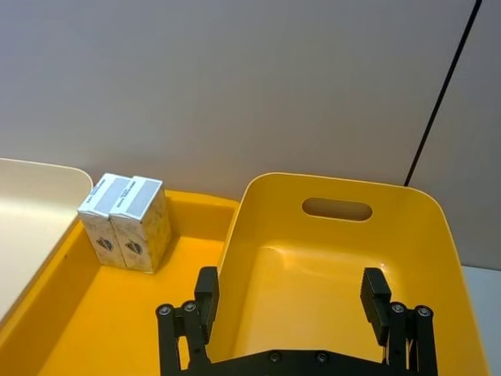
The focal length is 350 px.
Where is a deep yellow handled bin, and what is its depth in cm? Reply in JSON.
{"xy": [306, 235], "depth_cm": 43.4}
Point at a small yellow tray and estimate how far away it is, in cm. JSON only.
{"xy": [72, 356], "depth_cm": 34.9}
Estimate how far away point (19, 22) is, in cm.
31.2
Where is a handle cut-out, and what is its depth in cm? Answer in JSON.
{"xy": [317, 206], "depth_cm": 41.1}
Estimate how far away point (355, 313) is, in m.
0.396
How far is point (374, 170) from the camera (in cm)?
36.4
